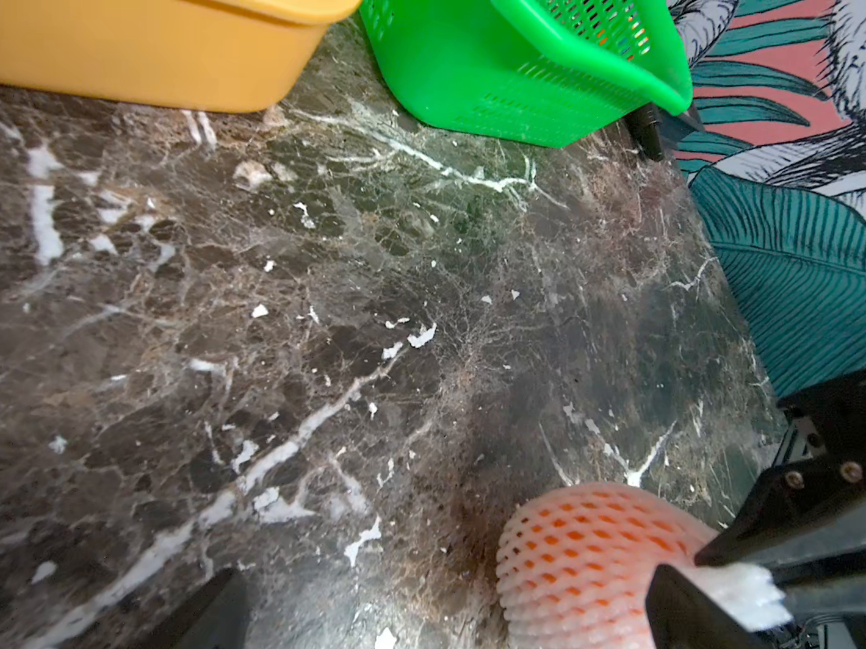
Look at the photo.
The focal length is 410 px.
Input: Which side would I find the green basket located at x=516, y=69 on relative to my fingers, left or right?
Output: right
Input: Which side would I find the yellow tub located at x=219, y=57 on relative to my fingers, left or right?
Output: left
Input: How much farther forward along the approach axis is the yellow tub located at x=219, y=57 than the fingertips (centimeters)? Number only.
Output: 10.4
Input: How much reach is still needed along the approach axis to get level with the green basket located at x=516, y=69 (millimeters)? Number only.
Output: 189
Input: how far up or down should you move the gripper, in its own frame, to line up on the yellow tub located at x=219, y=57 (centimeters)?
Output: up by 11.0
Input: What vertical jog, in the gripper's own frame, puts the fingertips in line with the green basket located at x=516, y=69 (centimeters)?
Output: up by 11.5
